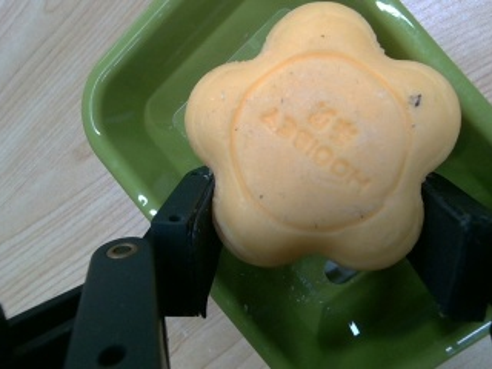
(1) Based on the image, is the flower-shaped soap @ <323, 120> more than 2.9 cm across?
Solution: yes
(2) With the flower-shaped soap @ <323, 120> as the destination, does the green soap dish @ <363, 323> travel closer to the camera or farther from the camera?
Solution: closer
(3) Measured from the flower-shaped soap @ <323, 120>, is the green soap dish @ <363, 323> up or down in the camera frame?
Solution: down
